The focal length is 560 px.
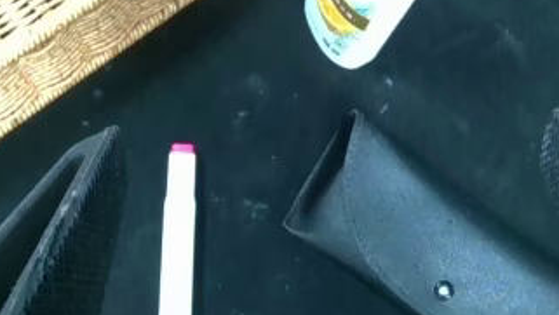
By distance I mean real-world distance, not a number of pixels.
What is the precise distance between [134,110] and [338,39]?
0.116 metres

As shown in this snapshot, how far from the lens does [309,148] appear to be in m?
0.312

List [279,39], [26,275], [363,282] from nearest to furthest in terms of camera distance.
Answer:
1. [26,275]
2. [363,282]
3. [279,39]

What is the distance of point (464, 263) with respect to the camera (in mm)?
271

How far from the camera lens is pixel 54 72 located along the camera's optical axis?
0.924 ft

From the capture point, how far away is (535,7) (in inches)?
13.50

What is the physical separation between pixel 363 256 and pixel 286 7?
0.150 meters

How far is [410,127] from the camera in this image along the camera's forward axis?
0.319m

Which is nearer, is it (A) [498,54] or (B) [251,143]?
(B) [251,143]

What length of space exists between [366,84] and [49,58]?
168mm

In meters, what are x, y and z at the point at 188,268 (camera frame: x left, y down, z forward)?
(0.045, 0.056, 0.285)

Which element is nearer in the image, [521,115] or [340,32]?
[340,32]

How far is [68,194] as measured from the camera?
0.096 m

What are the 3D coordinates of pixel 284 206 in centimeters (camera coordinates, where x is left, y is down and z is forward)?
(-0.3, 2.6, 30.4)

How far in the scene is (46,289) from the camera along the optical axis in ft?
0.272

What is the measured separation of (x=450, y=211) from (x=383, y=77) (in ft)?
0.299

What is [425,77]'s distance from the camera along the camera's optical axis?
0.327 m

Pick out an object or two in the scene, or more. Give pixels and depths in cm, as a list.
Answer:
- black case (450,282): 27.1 cm
